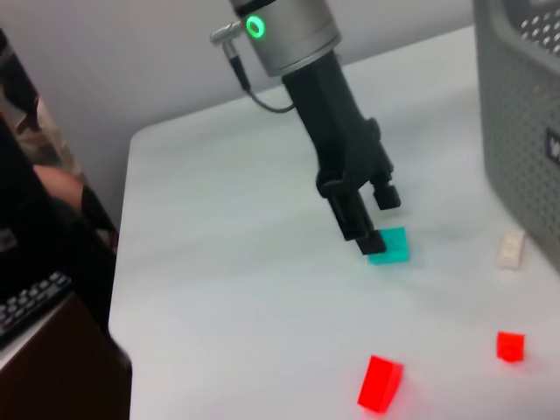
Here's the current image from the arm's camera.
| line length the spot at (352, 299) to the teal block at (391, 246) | 5.5cm |
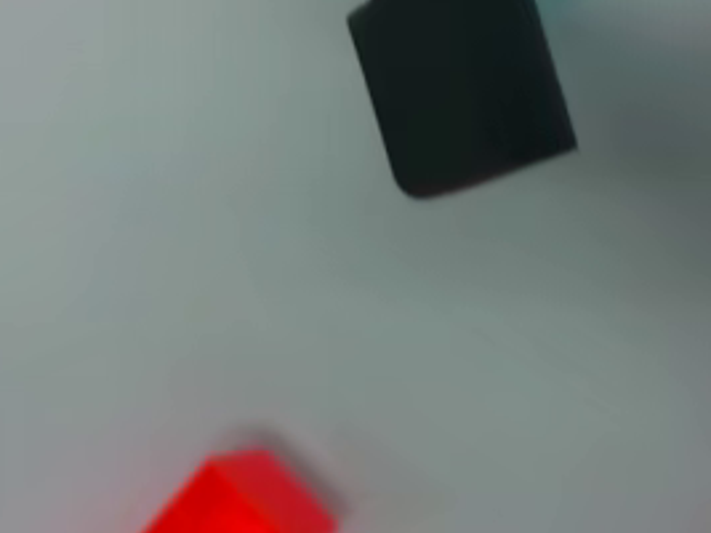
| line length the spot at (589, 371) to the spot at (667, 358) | 1.2cm |
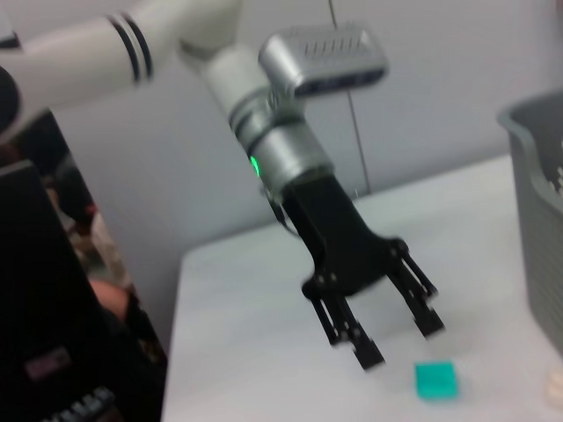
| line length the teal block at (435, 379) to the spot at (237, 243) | 40.1cm |
